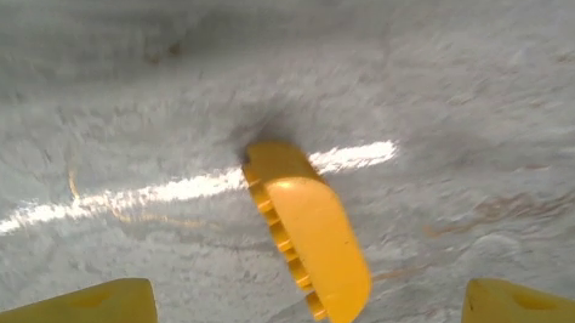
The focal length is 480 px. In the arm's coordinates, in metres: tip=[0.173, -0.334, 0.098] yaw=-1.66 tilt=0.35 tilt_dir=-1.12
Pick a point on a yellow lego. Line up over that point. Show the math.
Yellow lego: at (306, 228)
Going straight down, the gripper lands at: (250, 188)
Gap right in the image ≈ 0.015 m
Gap up in the image ≈ -0.011 m
Image right, in the arm's axes = (cos(yaw), sin(yaw)) = (cos(-1.66), sin(-1.66)) = (-0.089, -0.996)
Image up, in the arm's axes = (-sin(yaw), cos(yaw)) = (0.996, -0.089)
Move = gap right · image right + gap up · image up = 0.015 · (-0.089, -0.996) + (-0.011) · (0.996, -0.089) = (-0.012, -0.014) m
Target = tip + move = (0.173, -0.334) + (-0.012, -0.014) = (0.161, -0.348) m
Distance to move = √((-0.012)² + (-0.014)²) = 0.018 m
Already lined up (within 0.02 m)? 0.018 < 0.02, so yes
